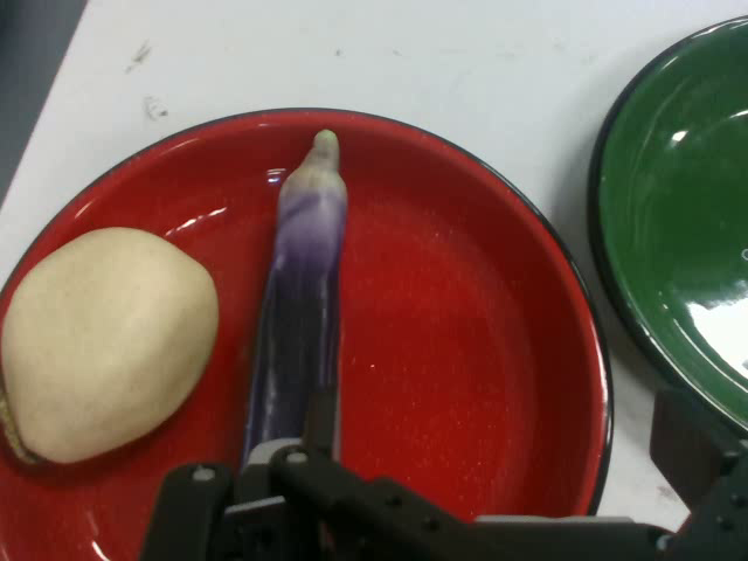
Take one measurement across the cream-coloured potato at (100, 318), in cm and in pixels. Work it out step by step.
True size ≈ 7.9 cm
Edges: (70, 240), (146, 434)
Apparent size = √((146 − 70)² + (434 − 240)²) = 208 px
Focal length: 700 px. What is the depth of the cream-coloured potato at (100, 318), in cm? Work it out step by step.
Depth = focal length × true size ÷ apparent size = 700 × 7.9 ÷ 208 = 26.6 cm
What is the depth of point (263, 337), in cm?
27.6
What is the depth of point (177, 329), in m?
0.262
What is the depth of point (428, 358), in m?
0.303
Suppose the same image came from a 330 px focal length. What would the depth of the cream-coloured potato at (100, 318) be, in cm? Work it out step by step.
Depth = focal length × true size ÷ apparent size = 330 × 7.9 ÷ 208 = 12.5 cm
